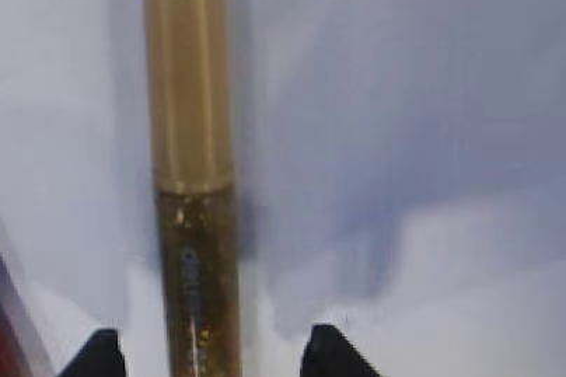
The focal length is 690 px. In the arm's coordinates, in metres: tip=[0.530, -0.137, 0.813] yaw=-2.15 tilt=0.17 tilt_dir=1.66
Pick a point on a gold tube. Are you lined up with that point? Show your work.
Gold tube: at (182, 10)
Going straight down, the gripper lands at: (209, 342)
Offset right in the image ≈ -0.006 m
Offset up in the image ≈ 0.057 m
Image right, in the arm's axes = (cos(yaw), sin(yaw)) = (cos(-2.15), sin(-2.15)) = (-0.547, -0.837)
Image up, in the arm's axes = (-sin(yaw), cos(yaw)) = (0.837, -0.547)
Move = offset right × image right + offset up × image up = -0.006 × (-0.547, -0.837) + 0.057 × (0.837, -0.547) = (0.051, -0.026) m
Target = tip + move = (0.530, -0.137) + (0.051, -0.026) = (0.581, -0.163) m
Distance to move = √(0.051² + (-0.026)²) = 0.057 m
Lined up (within 0.02 m)? 0.057 ≥ 0.02, so no
